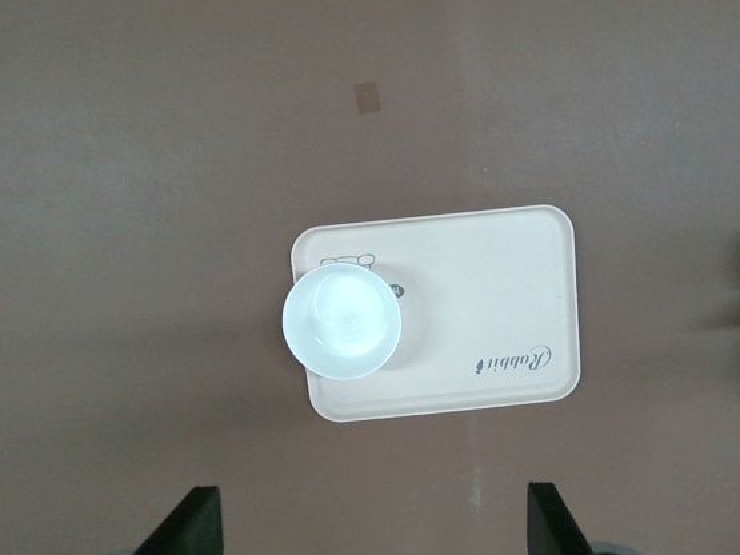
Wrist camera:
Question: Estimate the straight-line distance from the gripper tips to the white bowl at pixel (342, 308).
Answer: 40.0 centimeters

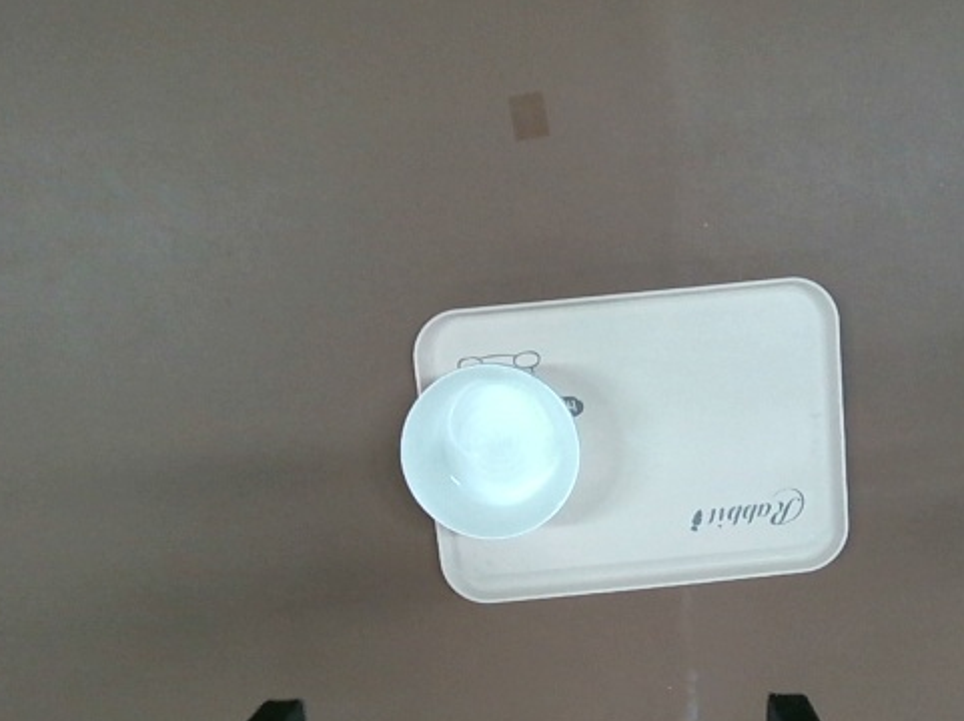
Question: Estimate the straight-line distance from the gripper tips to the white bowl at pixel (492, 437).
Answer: 40.0 centimeters

